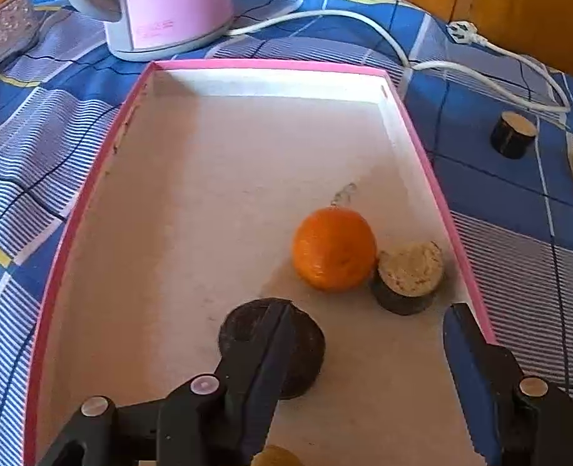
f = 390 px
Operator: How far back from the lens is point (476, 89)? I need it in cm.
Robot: Estimated at 29.3 cm.
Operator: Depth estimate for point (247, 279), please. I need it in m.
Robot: It's roughly 0.187 m from the lens.
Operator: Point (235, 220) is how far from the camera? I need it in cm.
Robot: It's roughly 20.9 cm from the lens.
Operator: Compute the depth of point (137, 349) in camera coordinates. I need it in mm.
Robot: Estimated at 161 mm.
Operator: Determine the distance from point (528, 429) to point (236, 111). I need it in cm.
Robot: Straight line: 26.2 cm.
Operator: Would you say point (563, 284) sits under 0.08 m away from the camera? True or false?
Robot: False
